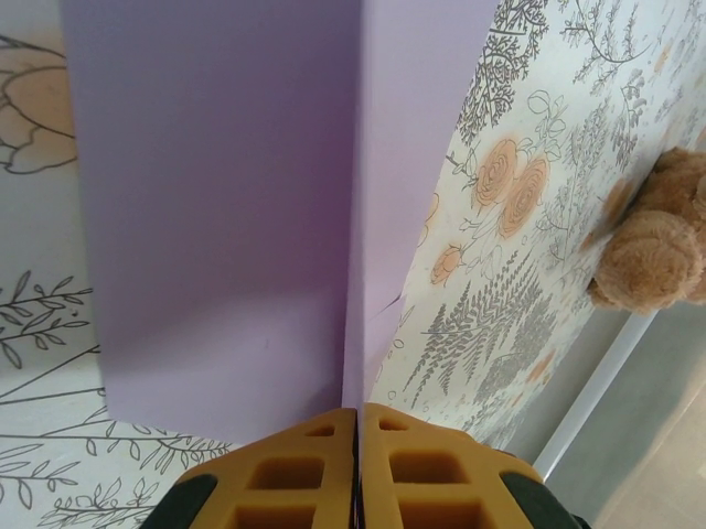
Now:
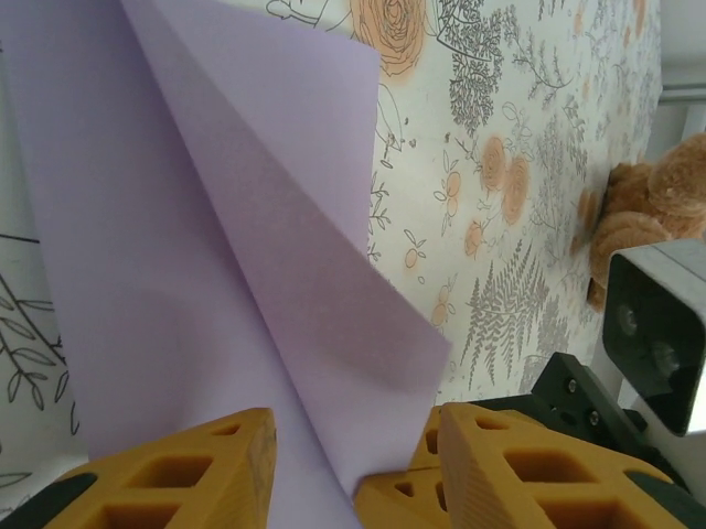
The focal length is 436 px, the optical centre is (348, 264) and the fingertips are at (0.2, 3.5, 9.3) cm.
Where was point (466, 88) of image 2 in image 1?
[474, 79]
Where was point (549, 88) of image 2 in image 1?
[610, 64]
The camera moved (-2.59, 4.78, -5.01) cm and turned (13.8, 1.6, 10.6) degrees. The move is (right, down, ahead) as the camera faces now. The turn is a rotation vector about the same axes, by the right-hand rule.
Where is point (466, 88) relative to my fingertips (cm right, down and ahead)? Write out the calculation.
Match in image 1: (474, 79)
Lens distortion: small
With the camera's turn undone = (474, 79) rotated by (-13.8, -1.6, -10.6) degrees = (428, 177)
Parallax in y = 177 - 88 = 89 px
Pixels from centre = 177 - 264 = -87 px
Depth = (focal length * move down - pixels from centre * move ahead) / parallax = (436 * 4.78 - (-87) * (-5.01)) / 89 = (2084.08 - 435.87) / 89 = 1648.21 / 89 = 18.5 cm
Right of the camera = (x - centre x) * depth / focal length = (466 - 348) * 18.5 / 436 = 5.0 cm
Down from the camera = (y - centre y) * depth / focal length = (88 - 264) * 18.5 / 436 = -7.5 cm
Offset = (right, down, depth) - fingertips = (5.0, -7.5, 18.5) - (0.2, 3.5, 9.3) = (4.8, -11.0, 9.2) cm
Between the fingers? no
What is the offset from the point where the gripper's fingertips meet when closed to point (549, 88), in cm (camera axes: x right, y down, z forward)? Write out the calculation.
Match in image 1: (610, 64)
Lens distortion: small
With the camera's turn undone = (610, 64) rotated by (-13.8, -1.6, -10.6) degrees = (545, 144)
Parallax in y = 144 - 88 = 56 px
Pixels from centre = 144 - 264 = -120 px
Depth = (focal length * move down - pixels from centre * move ahead) / parallax = (436 * 4.78 - (-120) * (-5.01)) / 56 = (2084.08 - 601.2) / 56 = 1482.88 / 56 = 26.5 cm
Right of the camera ≈ 12.4 cm
Down from the camera ≈ -10.8 cm
Offset = (right, down, depth) - fingertips = (12.4, -10.8, 26.5) - (0.2, 3.5, 9.3) = (12.2, -14.3, 17.2) cm
Between the fingers? no
